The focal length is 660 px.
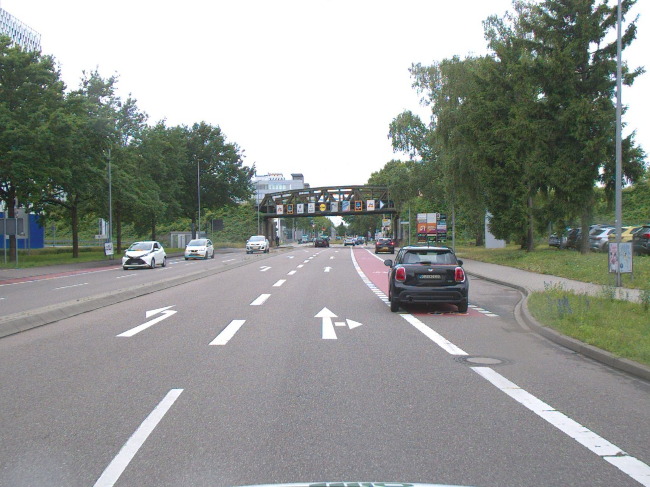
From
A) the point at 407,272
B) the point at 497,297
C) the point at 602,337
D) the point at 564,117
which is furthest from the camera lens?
the point at 564,117

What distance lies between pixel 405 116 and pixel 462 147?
86.1 feet

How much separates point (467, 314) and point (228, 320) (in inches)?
195

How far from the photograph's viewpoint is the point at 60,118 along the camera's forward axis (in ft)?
128

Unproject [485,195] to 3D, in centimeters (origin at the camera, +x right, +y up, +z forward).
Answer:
(937, 266, 3833)

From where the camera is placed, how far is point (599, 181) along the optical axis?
1196 inches

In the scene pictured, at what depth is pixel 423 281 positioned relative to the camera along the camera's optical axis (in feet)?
44.4

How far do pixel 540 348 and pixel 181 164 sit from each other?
6695 cm

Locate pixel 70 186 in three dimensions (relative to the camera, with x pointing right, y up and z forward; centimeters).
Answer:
(-1822, 388, 4697)

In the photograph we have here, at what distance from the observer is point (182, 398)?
619 cm

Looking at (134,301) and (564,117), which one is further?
(564,117)

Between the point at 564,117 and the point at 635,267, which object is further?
the point at 564,117

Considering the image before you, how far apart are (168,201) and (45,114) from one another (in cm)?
2750

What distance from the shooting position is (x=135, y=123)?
61316 millimetres

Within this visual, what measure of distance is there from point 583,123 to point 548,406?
23.1 metres

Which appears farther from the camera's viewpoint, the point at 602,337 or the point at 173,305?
the point at 173,305

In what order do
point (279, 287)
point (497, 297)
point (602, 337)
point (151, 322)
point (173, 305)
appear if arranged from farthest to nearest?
1. point (279, 287)
2. point (497, 297)
3. point (173, 305)
4. point (151, 322)
5. point (602, 337)

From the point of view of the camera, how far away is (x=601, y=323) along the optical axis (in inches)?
433

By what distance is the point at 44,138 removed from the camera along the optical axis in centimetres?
3810

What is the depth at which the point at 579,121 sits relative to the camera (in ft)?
88.1

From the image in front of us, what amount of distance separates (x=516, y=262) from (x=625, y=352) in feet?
78.5

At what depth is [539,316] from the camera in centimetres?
1232

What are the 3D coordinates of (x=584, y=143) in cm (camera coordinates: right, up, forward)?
(1079, 395, 2719)
